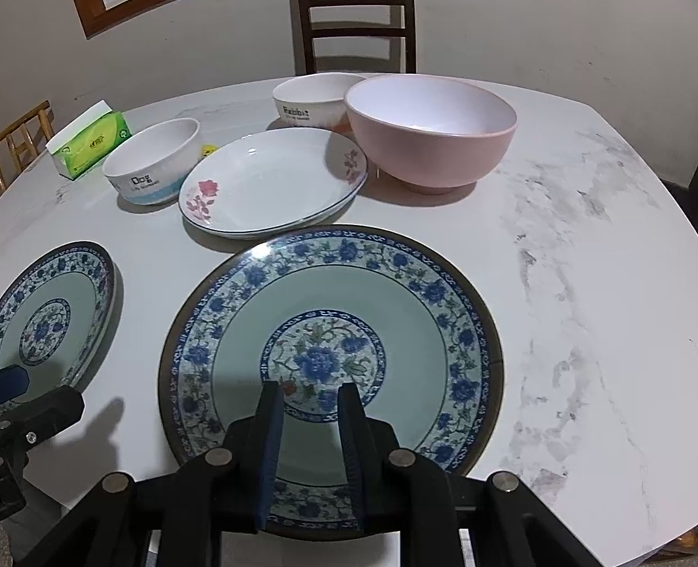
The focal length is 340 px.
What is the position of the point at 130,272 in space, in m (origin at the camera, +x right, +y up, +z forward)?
(-0.191, 0.012, 0.257)

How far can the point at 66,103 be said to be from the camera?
952 millimetres

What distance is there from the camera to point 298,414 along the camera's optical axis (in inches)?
6.87

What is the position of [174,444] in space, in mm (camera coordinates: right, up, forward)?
(-88, -83, 146)

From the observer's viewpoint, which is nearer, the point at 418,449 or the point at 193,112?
the point at 418,449

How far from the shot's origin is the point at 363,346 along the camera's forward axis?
0.199m

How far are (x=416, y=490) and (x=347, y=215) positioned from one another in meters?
0.243

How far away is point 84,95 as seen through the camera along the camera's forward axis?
0.952m

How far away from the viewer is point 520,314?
0.215 meters

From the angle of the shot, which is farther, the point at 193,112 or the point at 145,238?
the point at 193,112

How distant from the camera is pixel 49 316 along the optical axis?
8.76 inches

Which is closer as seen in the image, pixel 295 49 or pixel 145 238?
pixel 145 238

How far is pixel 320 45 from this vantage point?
3.147 ft

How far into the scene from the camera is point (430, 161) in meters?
0.235

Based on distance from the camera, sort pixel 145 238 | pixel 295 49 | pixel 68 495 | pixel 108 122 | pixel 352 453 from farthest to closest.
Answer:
pixel 295 49
pixel 108 122
pixel 145 238
pixel 68 495
pixel 352 453

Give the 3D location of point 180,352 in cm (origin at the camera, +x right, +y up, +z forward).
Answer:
(-10.1, -4.1, 18.5)

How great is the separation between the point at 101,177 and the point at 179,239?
265 mm

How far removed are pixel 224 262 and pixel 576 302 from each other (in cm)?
26.1

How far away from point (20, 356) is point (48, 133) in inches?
55.79

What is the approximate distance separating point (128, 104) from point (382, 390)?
1459 mm

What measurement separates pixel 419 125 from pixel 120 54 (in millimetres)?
1282

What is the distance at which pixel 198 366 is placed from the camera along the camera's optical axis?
7.33 inches

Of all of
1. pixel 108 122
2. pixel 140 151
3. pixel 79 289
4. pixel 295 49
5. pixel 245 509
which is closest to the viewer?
pixel 245 509
